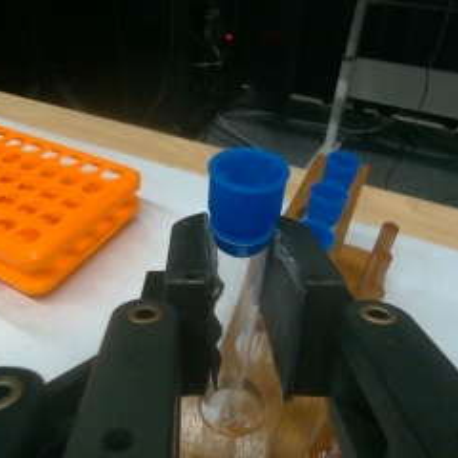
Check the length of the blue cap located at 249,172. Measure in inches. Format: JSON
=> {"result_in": 0.8}
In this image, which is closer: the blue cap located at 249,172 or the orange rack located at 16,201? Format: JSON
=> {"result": "blue cap"}
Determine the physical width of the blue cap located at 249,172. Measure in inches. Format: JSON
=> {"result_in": 0.5}
